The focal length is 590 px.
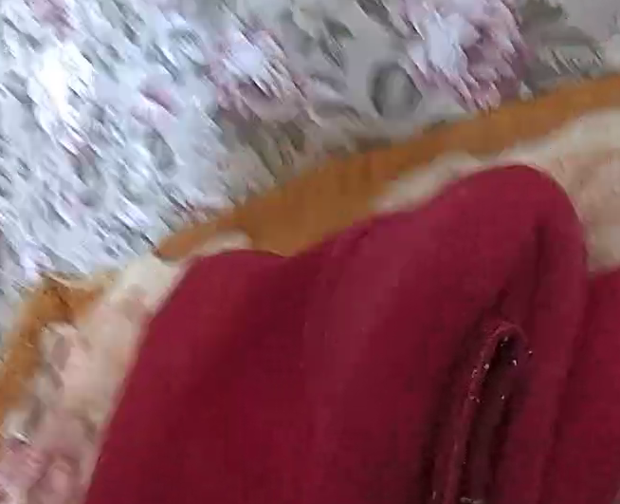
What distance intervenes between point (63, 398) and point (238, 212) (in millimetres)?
230

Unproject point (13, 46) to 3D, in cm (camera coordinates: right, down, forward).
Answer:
(-32.1, -23.9, 55.0)

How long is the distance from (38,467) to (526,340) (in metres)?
0.442

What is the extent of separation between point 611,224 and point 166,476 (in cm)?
18.4

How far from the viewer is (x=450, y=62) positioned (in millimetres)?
340

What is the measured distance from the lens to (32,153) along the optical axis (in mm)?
615

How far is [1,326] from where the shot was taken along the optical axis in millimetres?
676

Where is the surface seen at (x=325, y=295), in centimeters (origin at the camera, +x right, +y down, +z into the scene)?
(0.5, 1.4, 18.1)

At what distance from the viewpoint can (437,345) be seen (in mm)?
129

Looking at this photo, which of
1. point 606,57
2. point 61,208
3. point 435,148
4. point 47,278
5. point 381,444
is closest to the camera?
point 381,444

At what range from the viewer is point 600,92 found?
0.284 metres

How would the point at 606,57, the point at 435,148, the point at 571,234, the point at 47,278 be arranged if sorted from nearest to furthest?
the point at 571,234 < the point at 606,57 < the point at 435,148 < the point at 47,278

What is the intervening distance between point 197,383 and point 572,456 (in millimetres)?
128

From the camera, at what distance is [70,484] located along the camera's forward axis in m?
0.379

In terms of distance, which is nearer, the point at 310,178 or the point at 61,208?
the point at 310,178

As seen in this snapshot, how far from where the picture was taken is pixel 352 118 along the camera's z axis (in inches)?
15.64

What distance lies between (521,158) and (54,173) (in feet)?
1.647

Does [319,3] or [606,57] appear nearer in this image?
[606,57]

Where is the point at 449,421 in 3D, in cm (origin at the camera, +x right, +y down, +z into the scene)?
(2.8, 3.4, 11.3)

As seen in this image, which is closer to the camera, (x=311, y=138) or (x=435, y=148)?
(x=435, y=148)

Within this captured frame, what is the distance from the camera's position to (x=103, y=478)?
0.179 m

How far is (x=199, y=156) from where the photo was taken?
48.3cm

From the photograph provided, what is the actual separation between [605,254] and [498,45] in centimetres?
17.5
